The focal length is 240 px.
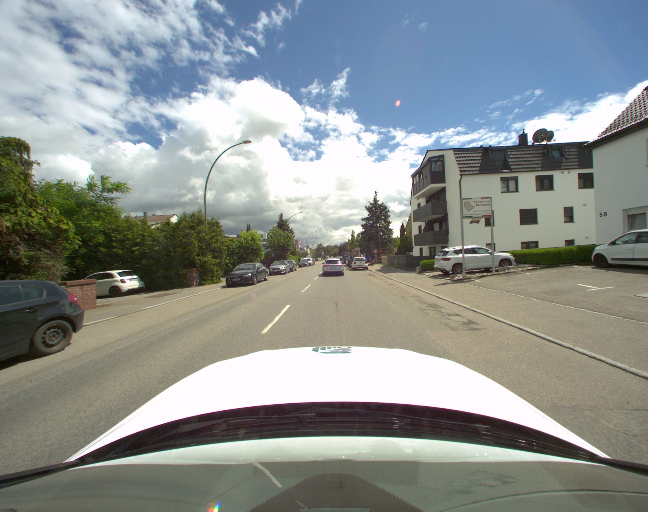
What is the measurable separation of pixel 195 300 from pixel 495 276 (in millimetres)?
13951

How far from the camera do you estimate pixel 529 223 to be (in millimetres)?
20759

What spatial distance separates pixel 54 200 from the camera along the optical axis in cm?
959

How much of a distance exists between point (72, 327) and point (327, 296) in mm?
7061

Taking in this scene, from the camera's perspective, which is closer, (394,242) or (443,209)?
(443,209)

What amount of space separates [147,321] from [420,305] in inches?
307

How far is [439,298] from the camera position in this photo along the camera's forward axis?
860 centimetres

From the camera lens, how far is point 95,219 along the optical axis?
11.4 meters

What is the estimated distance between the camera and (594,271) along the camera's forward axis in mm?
9968

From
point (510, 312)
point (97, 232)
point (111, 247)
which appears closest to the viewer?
point (510, 312)

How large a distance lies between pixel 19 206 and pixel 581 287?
17.3 metres

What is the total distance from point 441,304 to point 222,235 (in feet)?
51.3

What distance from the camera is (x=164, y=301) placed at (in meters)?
10.3

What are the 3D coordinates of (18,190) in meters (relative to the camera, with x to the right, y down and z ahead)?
(-7.44, -1.51, 5.83)

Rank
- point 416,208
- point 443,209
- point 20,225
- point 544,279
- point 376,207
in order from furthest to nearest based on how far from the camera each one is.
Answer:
point 376,207 > point 416,208 > point 443,209 > point 544,279 > point 20,225

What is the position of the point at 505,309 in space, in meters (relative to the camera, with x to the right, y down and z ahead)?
(4.63, 1.42, 6.35)

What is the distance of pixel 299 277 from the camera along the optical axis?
19.5 m

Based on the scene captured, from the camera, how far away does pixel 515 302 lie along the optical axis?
6.95m

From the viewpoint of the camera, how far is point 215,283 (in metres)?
17.1

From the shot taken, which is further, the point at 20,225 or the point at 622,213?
the point at 622,213

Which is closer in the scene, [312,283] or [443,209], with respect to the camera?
[312,283]

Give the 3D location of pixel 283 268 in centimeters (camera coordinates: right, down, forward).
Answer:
(-456, 139, 2434)

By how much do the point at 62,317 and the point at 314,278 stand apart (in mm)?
14354
